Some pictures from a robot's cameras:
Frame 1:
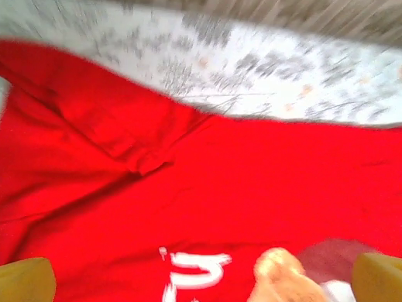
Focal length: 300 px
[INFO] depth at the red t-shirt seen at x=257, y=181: 297 mm
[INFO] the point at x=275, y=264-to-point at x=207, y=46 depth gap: 44 mm
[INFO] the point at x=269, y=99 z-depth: 335 mm
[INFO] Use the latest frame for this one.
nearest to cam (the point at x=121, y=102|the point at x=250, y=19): The point at x=121, y=102
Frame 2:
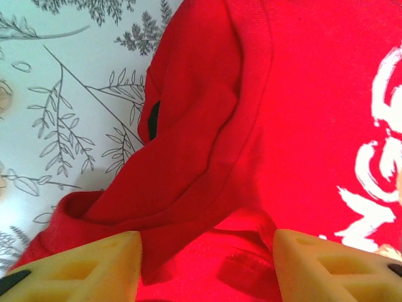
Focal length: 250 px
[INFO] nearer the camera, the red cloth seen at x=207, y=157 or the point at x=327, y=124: The red cloth seen at x=207, y=157
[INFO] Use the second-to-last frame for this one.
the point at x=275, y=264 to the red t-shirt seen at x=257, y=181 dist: 80 mm
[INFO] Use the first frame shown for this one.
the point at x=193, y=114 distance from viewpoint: 286 mm
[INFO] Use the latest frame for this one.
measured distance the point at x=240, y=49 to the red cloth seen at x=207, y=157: 56 mm
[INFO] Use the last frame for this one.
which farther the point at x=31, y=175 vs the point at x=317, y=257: The point at x=31, y=175
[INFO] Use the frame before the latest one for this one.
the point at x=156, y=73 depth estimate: 296 mm
